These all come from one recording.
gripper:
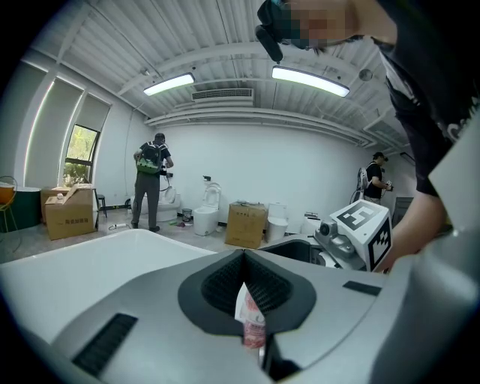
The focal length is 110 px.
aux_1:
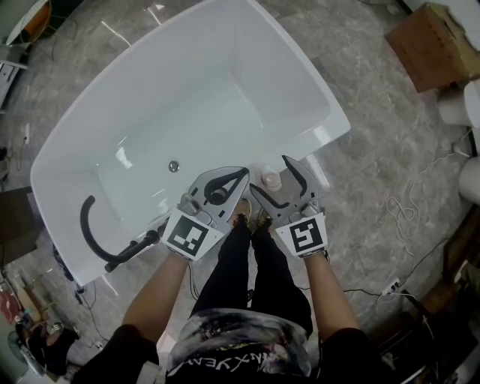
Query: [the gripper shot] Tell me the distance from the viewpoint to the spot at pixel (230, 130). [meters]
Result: 2.53m
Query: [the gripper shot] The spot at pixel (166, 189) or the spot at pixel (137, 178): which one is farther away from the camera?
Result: The spot at pixel (166, 189)
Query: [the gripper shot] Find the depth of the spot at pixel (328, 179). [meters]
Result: 2.29m
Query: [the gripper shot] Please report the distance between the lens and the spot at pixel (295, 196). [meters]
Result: 2.39m
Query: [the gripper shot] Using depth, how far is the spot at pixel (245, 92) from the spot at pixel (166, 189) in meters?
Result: 2.63m
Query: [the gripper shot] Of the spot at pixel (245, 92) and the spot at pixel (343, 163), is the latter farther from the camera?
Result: Yep
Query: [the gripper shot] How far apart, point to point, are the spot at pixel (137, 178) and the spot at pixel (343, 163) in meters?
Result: 4.33m
